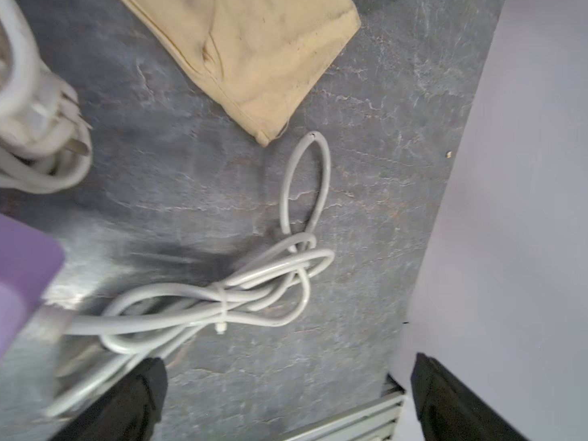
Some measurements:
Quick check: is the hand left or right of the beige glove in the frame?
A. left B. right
B

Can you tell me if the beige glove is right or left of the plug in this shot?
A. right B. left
A

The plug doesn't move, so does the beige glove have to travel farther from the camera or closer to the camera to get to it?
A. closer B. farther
A

